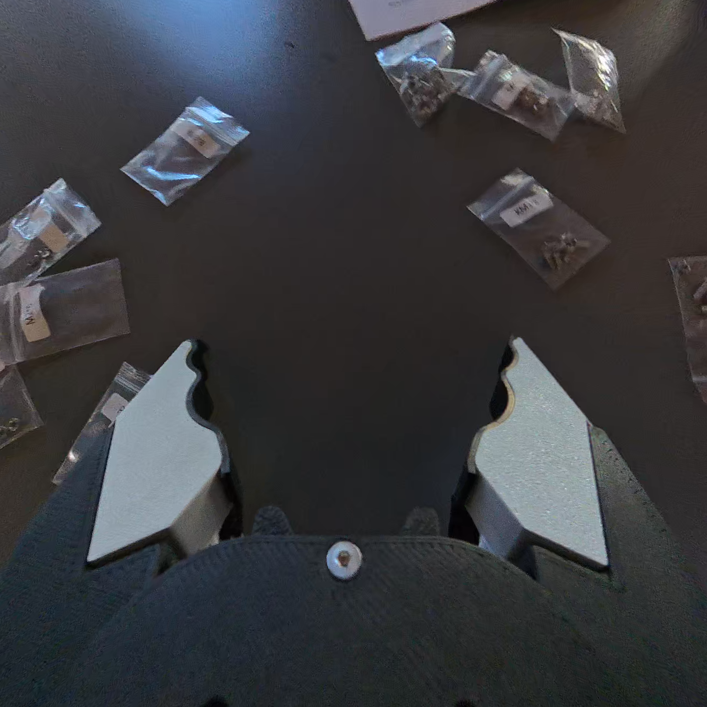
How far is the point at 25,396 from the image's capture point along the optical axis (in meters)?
0.138

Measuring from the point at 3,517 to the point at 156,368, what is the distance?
0.282 ft

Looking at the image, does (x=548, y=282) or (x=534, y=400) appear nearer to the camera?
(x=534, y=400)

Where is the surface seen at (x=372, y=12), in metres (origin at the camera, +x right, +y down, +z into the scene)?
(0.012, -0.217, 0.189)

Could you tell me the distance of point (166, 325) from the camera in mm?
146

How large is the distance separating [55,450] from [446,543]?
0.562 feet

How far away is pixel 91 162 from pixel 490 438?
0.789 ft

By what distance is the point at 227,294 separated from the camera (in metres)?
0.149

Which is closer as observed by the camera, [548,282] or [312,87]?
[548,282]

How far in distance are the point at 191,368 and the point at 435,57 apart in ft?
0.682

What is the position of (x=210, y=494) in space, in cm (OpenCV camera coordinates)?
(-3.2, 3.1, 6.6)

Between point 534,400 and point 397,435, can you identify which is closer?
point 534,400

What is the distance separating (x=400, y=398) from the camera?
13.8 cm

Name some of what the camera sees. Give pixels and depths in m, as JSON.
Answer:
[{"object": "dark table", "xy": [344, 229], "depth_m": 0.157}]

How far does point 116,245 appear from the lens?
0.155 m

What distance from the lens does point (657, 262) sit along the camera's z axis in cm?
15.2

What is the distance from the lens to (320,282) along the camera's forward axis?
0.151m

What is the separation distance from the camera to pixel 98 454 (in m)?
0.073
